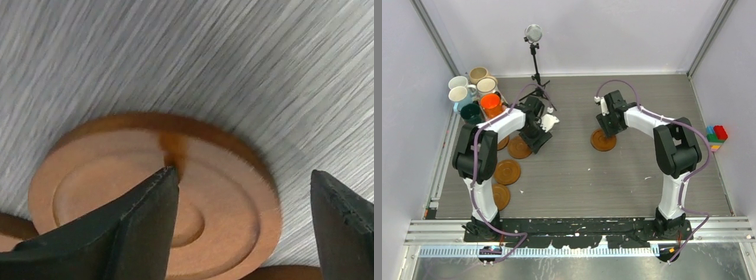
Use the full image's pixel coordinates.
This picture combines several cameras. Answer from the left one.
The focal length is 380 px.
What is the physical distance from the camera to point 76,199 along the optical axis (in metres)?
0.172

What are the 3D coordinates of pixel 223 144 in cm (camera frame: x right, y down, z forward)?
(1.5, 0.2, 14.4)

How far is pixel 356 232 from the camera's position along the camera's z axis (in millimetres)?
81

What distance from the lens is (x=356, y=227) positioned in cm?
8.2

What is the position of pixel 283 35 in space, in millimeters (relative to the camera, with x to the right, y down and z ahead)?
(32, -34, 119)

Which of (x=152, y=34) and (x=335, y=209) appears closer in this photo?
(x=335, y=209)

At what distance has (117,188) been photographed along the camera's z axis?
16.6cm

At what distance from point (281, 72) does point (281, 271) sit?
0.120 metres

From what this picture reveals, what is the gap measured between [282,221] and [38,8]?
0.134m

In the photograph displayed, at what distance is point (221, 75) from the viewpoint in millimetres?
132

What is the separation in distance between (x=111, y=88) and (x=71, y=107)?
19 millimetres

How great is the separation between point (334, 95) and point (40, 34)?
0.103 m

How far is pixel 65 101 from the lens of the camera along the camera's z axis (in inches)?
5.83

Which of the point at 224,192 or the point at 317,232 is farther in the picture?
the point at 224,192

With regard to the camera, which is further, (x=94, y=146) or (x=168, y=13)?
(x=94, y=146)

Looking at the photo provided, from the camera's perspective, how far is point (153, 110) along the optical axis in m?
0.145

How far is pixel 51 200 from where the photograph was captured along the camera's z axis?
0.564 ft
